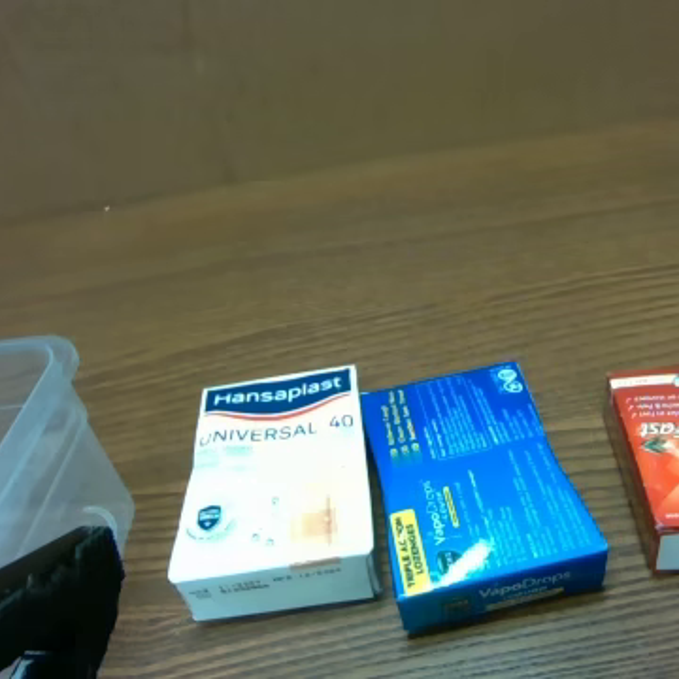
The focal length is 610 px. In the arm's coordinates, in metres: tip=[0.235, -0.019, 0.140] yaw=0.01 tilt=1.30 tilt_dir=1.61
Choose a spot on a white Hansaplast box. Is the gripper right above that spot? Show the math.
White Hansaplast box: pixel (276, 530)
Spot straight below the gripper: below the image
Gap right in the image ≈ -0.065 m
Gap up in the image ≈ 0.088 m
Image right, in the arm's axes = (cos(yaw), sin(yaw)) = (cos(0.01), sin(0.01)) = (1.000, 0.010)
Image up, in the arm's axes = (-sin(yaw), cos(yaw)) = (-0.010, 1.000)
Move = gap right * image right + gap up * image up = -0.065 * (1.000, 0.010) + 0.088 * (-0.010, 1.000) = (-0.066, 0.087) m
Goal = tip + move = (0.235, -0.019) + (-0.066, 0.087) = (0.169, 0.068) m
Length of the move = sqrt((-0.066)^2 + 0.087^2) = 0.109 m
Lined up (within 0.02 m)? 0.109 >= 0.02, so no
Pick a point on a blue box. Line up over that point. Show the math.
Blue box: pixel (493, 534)
Spot straight below the gripper: below the image
Gap right in the image ≈ 0.021 m
Gap up in the image ≈ 0.081 m
Image right, in the arm's axes = (cos(yaw), sin(yaw)) = (cos(0.01), sin(0.01)) = (1.000, 0.010)
Image up, in the arm's axes = (-sin(yaw), cos(yaw)) = (-0.010, 1.000)
Move = gap right * image right + gap up * image up = 0.021 * (1.000, 0.010) + 0.081 * (-0.010, 1.000) = (0.020, 0.081) m
Goal = tip + move = (0.235, -0.019) + (0.020, 0.081) = (0.255, 0.062) m
Length of the move = sqrt(0.020^2 + 0.081^2) = 0.083 m
Lined up to begin with (within 0.02 m)? 0.083 >= 0.02, so no
